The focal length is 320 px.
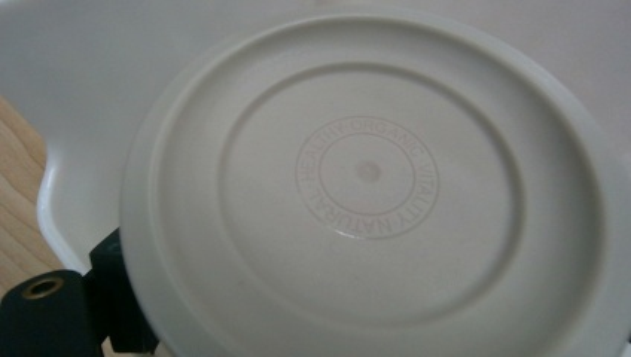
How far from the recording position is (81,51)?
8.9 cm

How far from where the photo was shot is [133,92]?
107 millimetres

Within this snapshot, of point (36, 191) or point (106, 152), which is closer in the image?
point (106, 152)

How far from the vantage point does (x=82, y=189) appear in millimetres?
104

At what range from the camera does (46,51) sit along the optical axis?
8.2cm

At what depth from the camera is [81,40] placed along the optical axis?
0.287 ft

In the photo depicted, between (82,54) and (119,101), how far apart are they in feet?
0.060

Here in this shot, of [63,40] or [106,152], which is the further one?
[106,152]

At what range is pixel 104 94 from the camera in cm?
10.0

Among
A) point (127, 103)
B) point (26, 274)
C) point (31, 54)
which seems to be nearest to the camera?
point (31, 54)

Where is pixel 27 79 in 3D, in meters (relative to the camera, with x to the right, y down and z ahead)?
(-0.072, -0.025, 0.081)

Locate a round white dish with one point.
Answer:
[365, 185]

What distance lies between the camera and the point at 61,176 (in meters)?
0.096

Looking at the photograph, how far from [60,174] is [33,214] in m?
0.074

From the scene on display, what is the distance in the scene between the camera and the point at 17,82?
0.261 ft

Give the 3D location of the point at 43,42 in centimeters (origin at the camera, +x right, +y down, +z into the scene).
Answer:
(-6.8, -3.4, 8.1)
